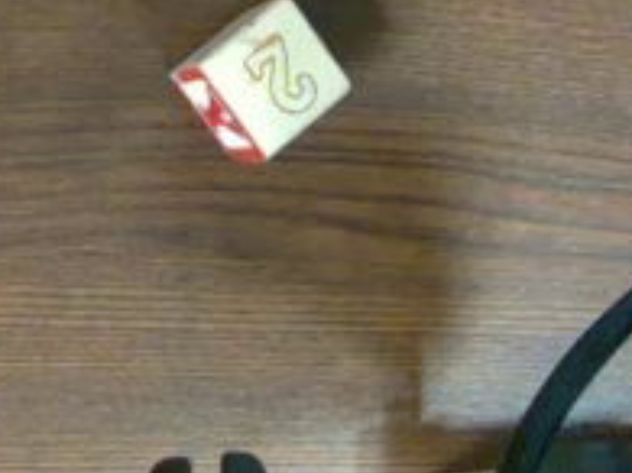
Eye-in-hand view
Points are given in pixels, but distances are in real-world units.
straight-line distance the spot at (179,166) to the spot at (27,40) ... 5 cm
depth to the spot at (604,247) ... 35 cm
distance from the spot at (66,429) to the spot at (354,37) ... 14 cm
